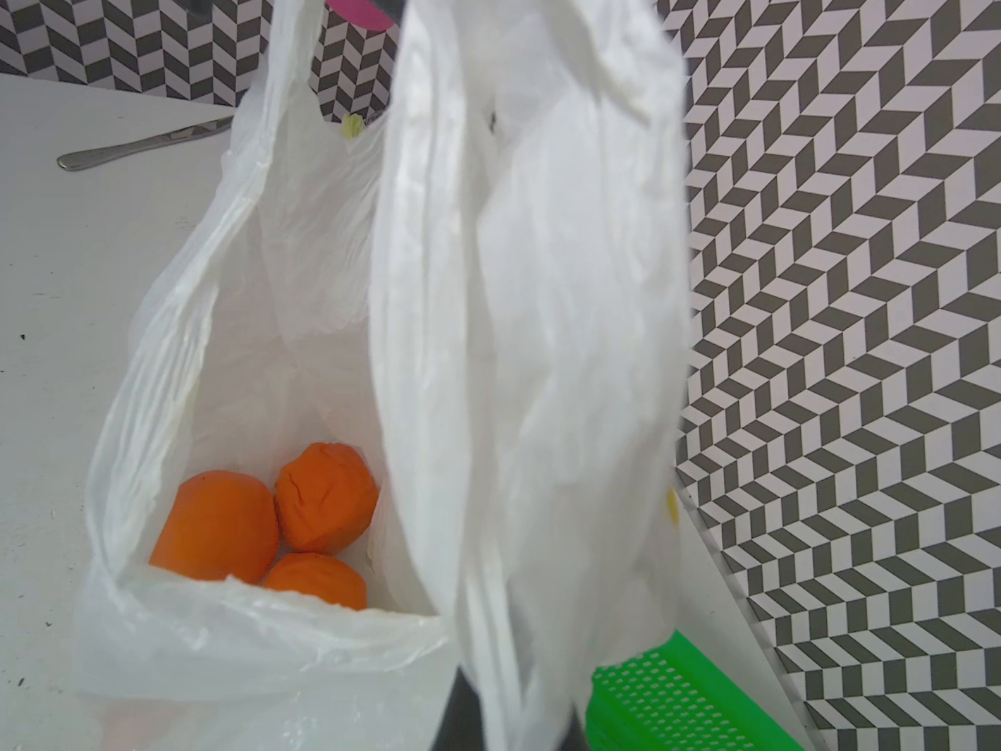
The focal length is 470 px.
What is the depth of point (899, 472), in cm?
37.9
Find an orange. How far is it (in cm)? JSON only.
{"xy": [324, 488], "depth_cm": 31.9}
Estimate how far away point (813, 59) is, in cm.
41.3
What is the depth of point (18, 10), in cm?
46.1
